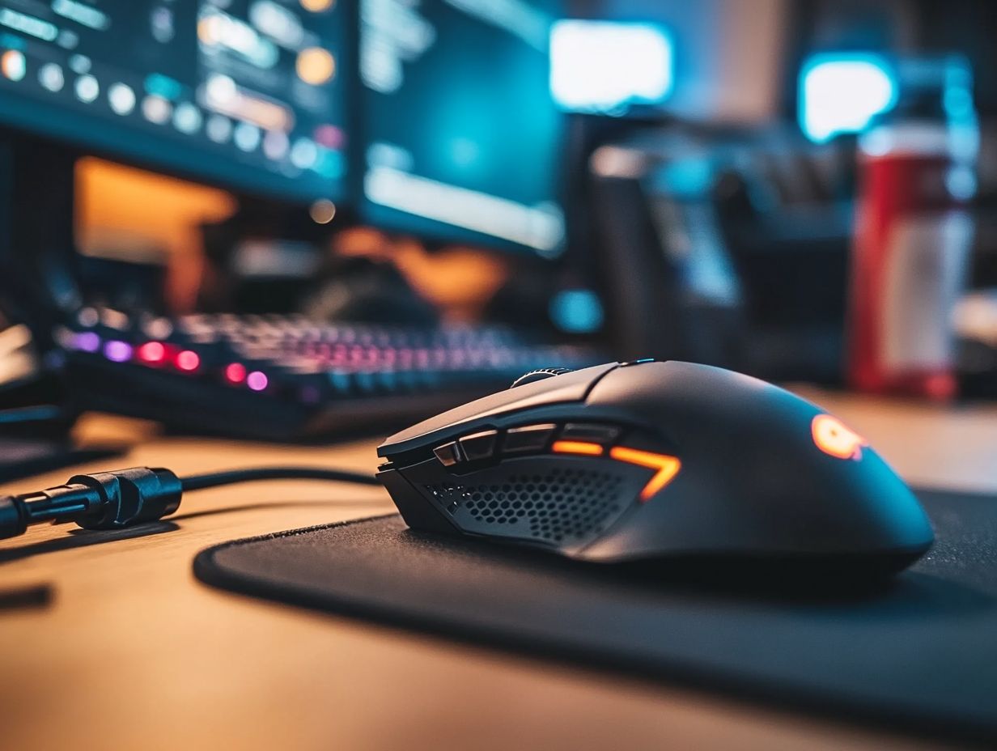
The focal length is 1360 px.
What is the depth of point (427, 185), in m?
0.808
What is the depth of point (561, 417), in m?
0.302
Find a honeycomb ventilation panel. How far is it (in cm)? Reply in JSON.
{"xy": [538, 502], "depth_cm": 30.5}
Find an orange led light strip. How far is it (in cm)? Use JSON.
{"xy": [630, 457], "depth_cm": 29.4}
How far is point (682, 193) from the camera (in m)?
0.942
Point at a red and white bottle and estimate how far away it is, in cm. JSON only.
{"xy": [914, 241], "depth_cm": 88.2}
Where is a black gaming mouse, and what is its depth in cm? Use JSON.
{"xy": [657, 472], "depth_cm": 29.0}
